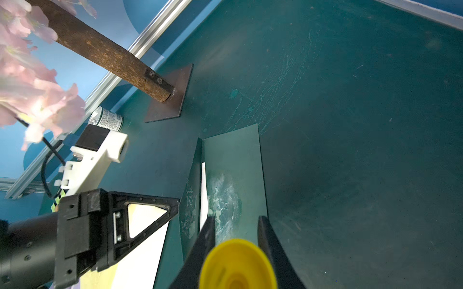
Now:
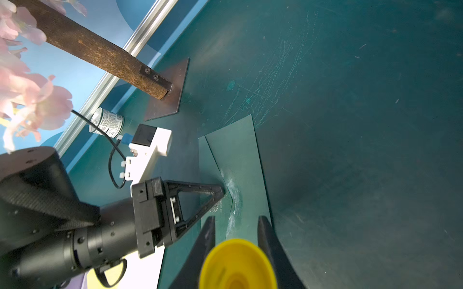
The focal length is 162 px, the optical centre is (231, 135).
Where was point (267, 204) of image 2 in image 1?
[266, 211]
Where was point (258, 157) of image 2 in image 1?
[258, 165]
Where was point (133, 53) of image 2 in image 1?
[137, 55]
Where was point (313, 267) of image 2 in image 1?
[309, 273]
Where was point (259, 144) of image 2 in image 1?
[260, 152]
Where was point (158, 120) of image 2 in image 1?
[158, 123]
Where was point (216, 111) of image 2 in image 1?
[219, 117]
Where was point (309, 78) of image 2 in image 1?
[309, 92]
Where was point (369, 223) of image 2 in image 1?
[363, 233]
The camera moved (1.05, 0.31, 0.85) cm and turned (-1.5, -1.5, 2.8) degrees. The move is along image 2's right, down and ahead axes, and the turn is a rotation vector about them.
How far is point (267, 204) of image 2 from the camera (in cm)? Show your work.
Same point in image 1: (266, 211)
Lens distortion: small, but non-square pixels can throw off triangulation
Estimated depth ~ 20.4 cm
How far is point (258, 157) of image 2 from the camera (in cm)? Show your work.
Same point in image 1: (258, 165)
Lens distortion: small
With the camera's turn undone = (258, 165) rotated by (1.5, 1.5, -2.8) degrees = (264, 159)
Disparity in x = 264 - 258 = 6 px, too small to triangulate
Estimated depth ~ 23.2 cm
